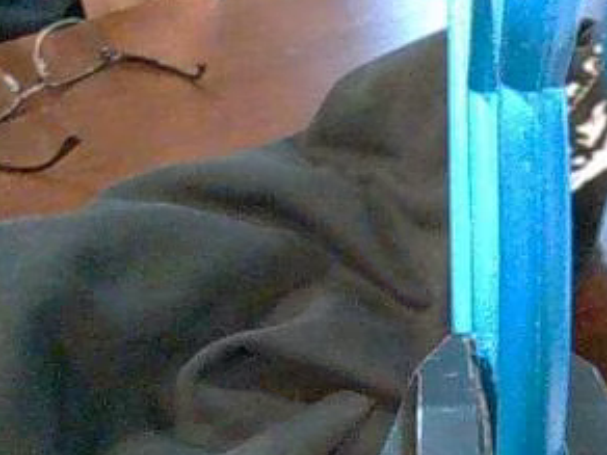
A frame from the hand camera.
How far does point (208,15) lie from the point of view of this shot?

654 millimetres

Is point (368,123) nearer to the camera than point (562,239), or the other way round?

Point (562,239)

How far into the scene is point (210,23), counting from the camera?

639 millimetres

